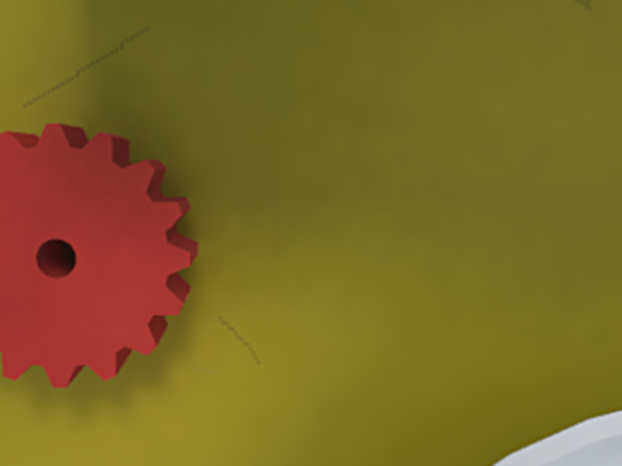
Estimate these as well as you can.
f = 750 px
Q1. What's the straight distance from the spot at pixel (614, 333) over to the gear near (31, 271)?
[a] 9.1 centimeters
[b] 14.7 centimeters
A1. [a]

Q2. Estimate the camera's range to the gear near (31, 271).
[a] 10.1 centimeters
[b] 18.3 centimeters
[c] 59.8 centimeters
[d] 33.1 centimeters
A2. [a]

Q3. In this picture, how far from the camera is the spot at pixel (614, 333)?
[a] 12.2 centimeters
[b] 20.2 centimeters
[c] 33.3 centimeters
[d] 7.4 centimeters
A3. [a]

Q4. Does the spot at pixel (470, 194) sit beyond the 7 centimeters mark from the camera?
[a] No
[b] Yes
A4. [b]

